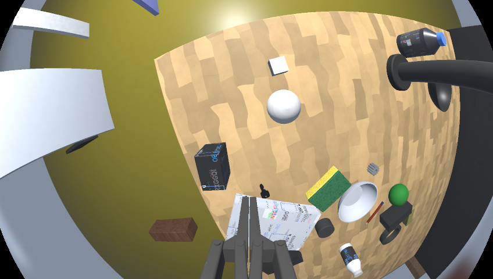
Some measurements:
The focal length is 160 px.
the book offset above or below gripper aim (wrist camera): Down 0.158 m
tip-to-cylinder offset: Right 0.185 m / down 0.198 m / forward 0.129 m
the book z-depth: 0.317 m
